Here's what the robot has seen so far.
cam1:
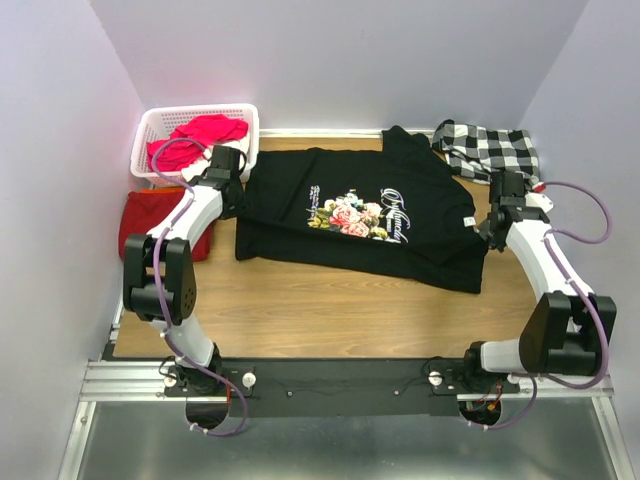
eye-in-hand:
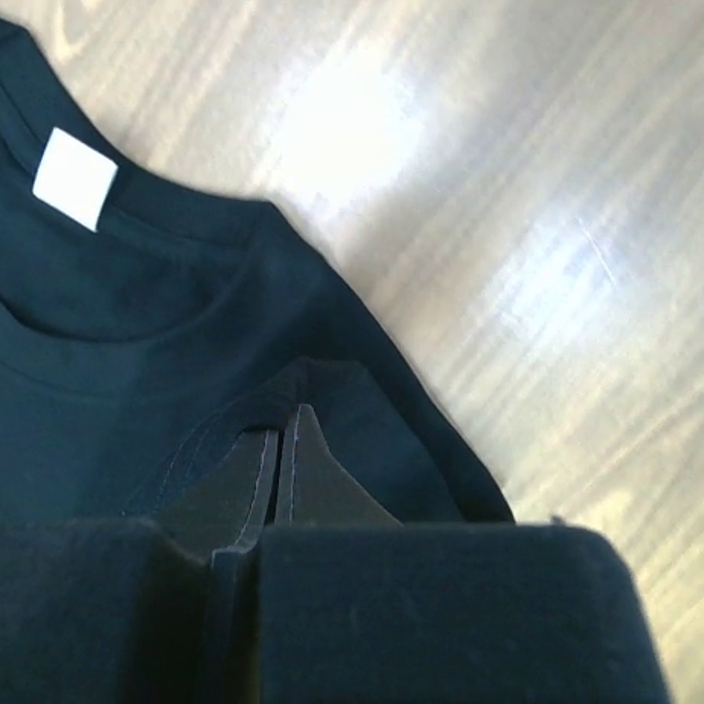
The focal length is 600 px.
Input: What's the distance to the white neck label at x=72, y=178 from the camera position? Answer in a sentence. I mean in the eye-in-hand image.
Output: The white neck label at x=72, y=178 lies at roughly 22 cm from the camera.
